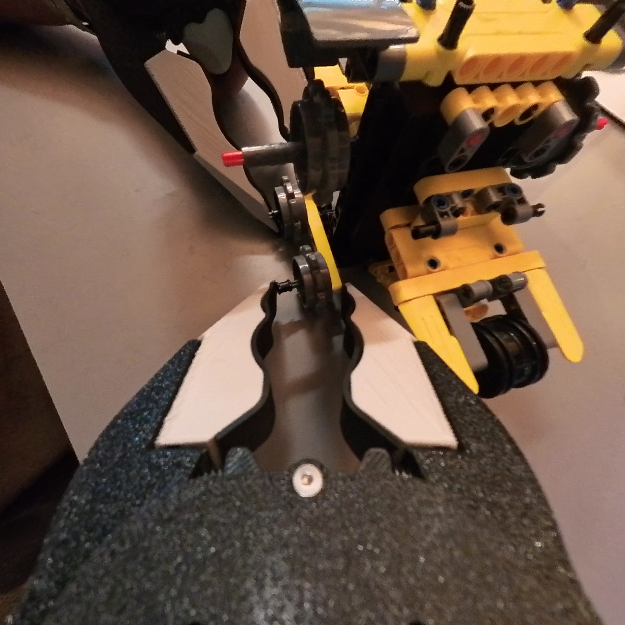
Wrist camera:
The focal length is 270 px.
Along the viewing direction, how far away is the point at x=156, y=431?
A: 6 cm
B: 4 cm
A: 6 cm
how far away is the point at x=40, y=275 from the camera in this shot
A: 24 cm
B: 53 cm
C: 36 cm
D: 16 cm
D: 16 cm
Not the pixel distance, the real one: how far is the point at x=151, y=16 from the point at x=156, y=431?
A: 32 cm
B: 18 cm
B: 18 cm
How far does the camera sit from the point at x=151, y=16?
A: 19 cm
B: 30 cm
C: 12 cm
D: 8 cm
C: 12 cm
